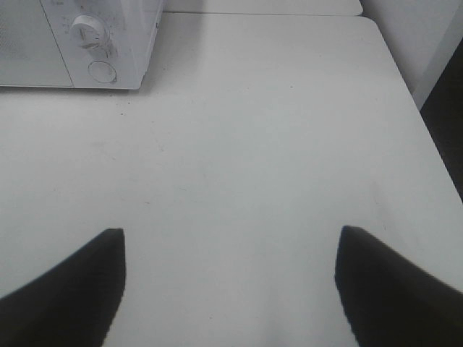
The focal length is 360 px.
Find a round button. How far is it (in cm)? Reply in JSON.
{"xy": [102, 71], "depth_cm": 49.2}
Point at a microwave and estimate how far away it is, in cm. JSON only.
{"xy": [65, 43], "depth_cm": 46.0}
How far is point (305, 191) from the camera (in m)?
0.422
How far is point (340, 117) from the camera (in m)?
0.508
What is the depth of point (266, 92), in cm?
54.1
